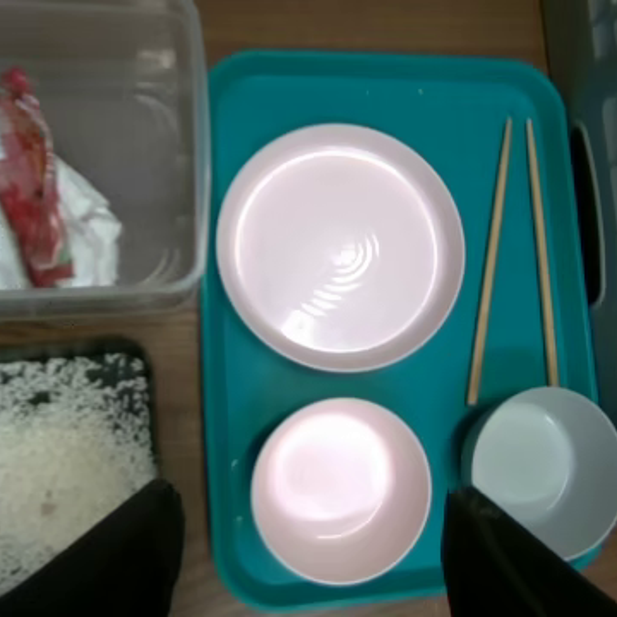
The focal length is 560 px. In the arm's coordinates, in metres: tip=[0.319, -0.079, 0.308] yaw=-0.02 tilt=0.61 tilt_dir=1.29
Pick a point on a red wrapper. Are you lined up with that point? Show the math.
Red wrapper: at (24, 179)
Spot straight below the gripper: (235, 411)
Offset right in the picture ~ -0.142 m
Offset up in the picture ~ 0.150 m
Picture right, in the arm's axes = (cos(yaw), sin(yaw)) = (cos(-0.02), sin(-0.02)) = (1.000, -0.020)
Picture up, in the arm's axes = (-sin(yaw), cos(yaw)) = (0.020, 1.000)
Move = offset right * picture right + offset up * picture up = -0.142 * (1.000, -0.020) + 0.150 * (0.020, 1.000) = (-0.139, 0.153) m
Target = tip + move = (0.319, -0.079) + (-0.139, 0.153) = (0.180, 0.074) m
Length of the move = sqrt((-0.139)**2 + 0.153**2) = 0.207 m
Lined up (within 0.02 m)? 0.207 >= 0.02, so no
